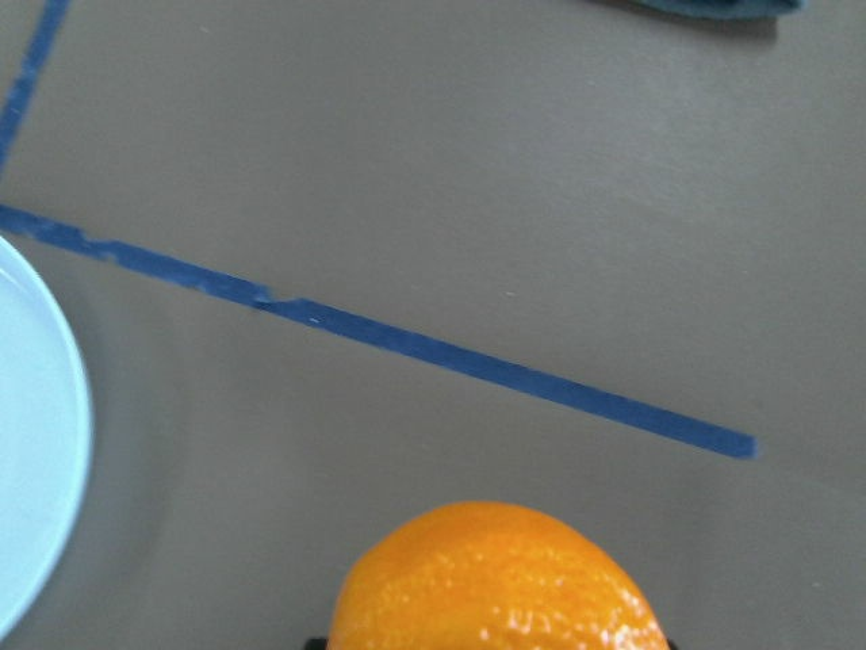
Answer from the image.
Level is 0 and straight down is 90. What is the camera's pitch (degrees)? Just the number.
82
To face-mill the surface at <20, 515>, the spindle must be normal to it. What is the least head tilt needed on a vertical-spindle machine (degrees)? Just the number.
2
